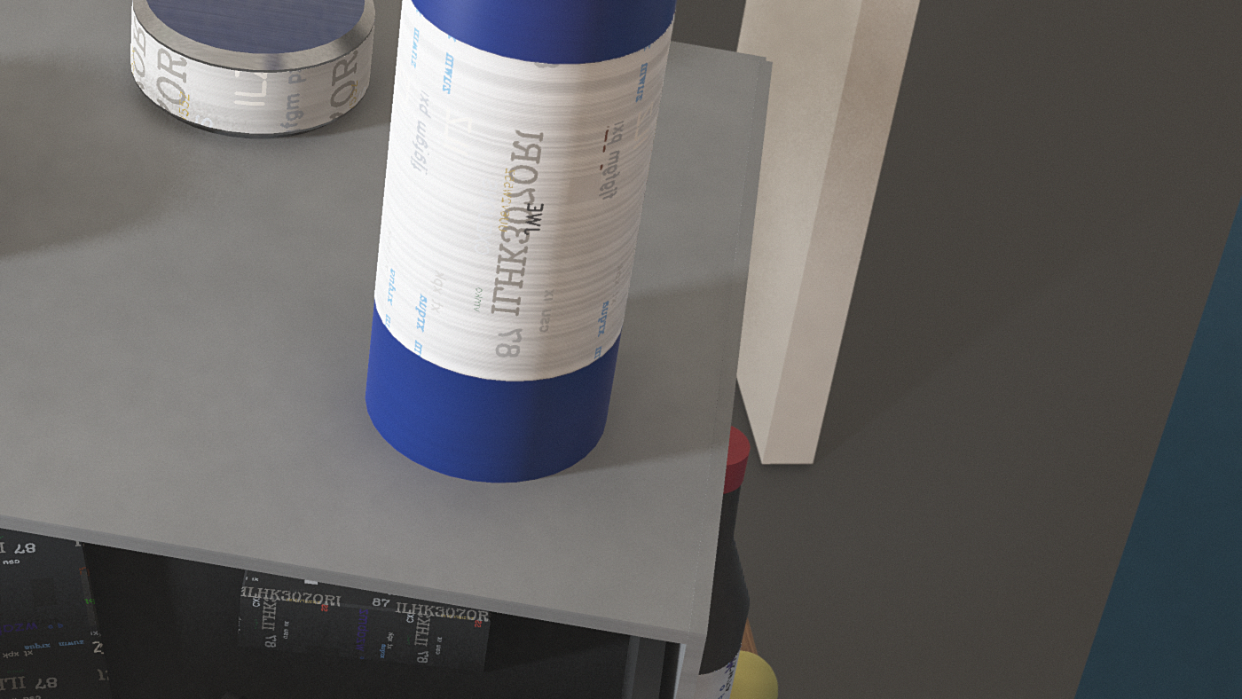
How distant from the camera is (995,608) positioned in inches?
101.43

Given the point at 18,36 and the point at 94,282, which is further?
the point at 18,36

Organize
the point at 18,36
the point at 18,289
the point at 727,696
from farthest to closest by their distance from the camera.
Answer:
the point at 727,696, the point at 18,36, the point at 18,289

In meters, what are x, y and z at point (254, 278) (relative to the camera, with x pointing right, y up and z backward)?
(-0.119, 0.023, -0.882)

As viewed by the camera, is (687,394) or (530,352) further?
(687,394)

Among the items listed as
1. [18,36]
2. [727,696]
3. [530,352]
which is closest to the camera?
[530,352]

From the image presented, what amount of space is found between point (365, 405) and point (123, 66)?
0.662ft

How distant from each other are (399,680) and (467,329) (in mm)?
213

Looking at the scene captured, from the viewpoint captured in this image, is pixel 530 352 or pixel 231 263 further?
pixel 231 263

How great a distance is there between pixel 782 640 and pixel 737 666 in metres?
1.144

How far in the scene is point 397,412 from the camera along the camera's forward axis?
0.816 metres

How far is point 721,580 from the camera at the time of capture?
1232 mm

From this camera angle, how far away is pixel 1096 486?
274.1 cm

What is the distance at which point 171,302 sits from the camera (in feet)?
2.843

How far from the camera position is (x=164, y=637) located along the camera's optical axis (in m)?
0.955

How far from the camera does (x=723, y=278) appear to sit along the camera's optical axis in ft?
3.005

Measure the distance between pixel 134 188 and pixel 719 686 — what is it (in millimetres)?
464

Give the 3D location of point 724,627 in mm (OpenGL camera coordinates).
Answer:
(47, -128, -1241)

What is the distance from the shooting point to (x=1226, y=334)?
4.721 ft

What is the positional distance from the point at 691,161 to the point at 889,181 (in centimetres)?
218.2

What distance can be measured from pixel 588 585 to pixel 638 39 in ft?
0.534

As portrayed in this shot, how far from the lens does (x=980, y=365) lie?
2874 mm

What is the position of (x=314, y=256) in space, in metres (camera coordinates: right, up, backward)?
(-0.101, 0.031, -0.895)
